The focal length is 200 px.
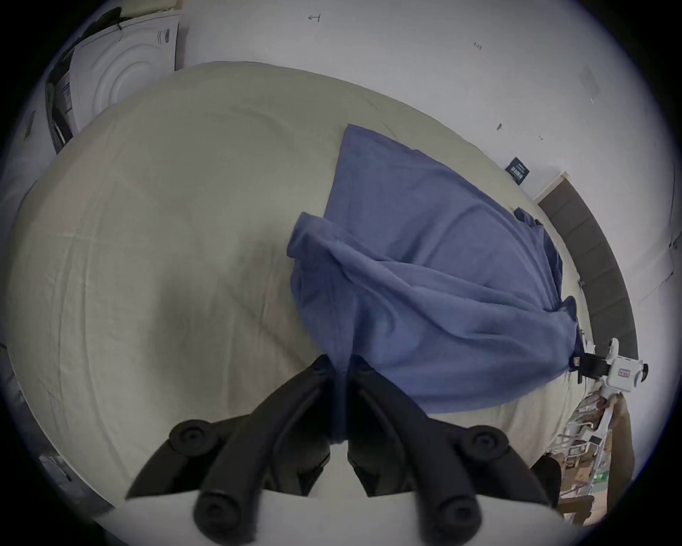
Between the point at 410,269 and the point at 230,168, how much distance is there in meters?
0.19

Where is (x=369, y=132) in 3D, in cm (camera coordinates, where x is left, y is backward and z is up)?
(-4.2, -25.7, 21.6)

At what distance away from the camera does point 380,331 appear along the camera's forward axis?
13.2 cm

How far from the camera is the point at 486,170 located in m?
0.50

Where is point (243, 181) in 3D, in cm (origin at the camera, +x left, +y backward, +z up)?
(8.5, -15.1, 8.1)

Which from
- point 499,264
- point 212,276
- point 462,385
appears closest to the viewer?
point 212,276

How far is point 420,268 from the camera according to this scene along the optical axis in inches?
6.39

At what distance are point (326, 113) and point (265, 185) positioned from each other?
22.7 centimetres

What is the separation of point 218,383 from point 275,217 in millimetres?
120

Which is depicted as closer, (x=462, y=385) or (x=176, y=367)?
(x=176, y=367)

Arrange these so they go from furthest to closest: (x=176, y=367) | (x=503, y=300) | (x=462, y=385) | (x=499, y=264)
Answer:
(x=499, y=264)
(x=503, y=300)
(x=462, y=385)
(x=176, y=367)

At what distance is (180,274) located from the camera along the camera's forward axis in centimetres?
10.4

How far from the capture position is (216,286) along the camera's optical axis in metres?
0.11

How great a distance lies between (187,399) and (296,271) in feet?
0.35

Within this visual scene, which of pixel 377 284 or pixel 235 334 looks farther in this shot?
pixel 377 284

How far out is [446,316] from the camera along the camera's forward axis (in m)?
0.15

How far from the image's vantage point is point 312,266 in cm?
13.3

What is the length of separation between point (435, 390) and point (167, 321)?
0.19m

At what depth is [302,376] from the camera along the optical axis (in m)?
0.08

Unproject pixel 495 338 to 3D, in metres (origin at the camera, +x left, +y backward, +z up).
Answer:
(-0.151, -0.153, -0.063)

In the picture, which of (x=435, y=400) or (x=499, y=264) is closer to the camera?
(x=435, y=400)

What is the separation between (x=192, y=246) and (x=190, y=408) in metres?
0.10

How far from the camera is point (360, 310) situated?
5.29 inches
